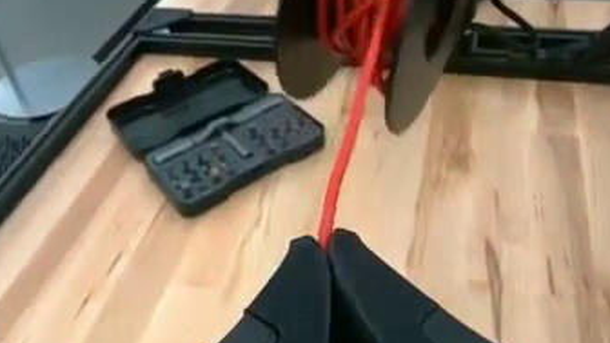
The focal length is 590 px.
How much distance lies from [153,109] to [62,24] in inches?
81.89

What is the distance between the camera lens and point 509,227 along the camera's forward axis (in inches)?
18.84

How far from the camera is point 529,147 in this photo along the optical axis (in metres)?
0.55

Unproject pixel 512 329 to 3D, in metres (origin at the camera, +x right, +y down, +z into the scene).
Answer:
(0.142, 0.108, 0.413)

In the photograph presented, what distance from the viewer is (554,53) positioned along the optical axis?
610 mm

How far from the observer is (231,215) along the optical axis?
0.51 m

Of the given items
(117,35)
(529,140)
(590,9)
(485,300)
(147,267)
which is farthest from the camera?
(117,35)

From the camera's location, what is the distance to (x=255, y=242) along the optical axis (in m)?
0.49

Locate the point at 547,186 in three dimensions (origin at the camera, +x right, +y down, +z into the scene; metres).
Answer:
(0.205, 0.012, 0.509)

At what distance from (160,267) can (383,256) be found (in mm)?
179

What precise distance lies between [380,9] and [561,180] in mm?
412

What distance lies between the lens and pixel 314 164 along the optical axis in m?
0.55

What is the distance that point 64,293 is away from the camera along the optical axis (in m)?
0.46

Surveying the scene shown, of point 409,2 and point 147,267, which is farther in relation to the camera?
point 147,267

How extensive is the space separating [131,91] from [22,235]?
21.7cm

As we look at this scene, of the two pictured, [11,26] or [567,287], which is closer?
[567,287]

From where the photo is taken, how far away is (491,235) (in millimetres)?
475

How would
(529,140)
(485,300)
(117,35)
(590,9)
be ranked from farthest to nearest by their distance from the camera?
(117,35) → (590,9) → (529,140) → (485,300)

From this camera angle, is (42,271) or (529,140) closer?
(42,271)

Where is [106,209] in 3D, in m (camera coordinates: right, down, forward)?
(-0.181, 0.035, 0.527)

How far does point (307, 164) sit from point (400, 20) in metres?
0.40

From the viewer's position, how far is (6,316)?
447mm
